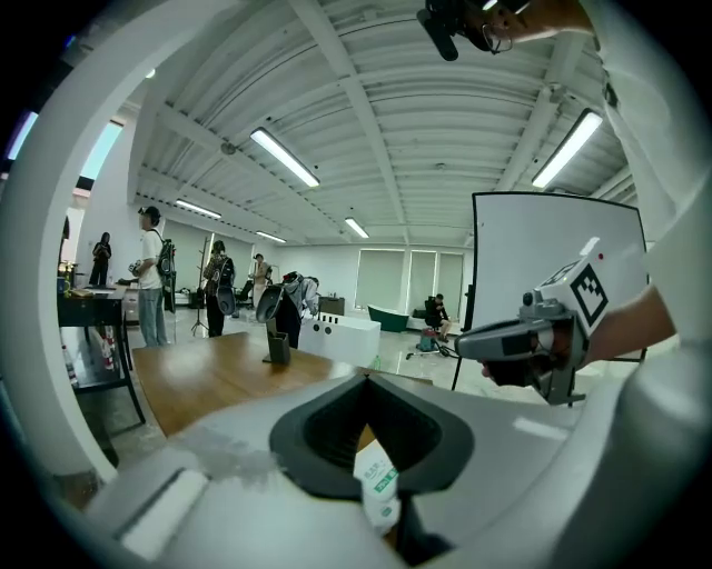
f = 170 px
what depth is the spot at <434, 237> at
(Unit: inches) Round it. 169 in.
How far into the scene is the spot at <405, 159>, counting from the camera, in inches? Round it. 76 in.
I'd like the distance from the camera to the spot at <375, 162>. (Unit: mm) 2075 mm.
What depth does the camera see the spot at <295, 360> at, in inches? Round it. 24 in.
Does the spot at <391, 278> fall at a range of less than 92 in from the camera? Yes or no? No.
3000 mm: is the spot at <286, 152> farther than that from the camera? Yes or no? No.
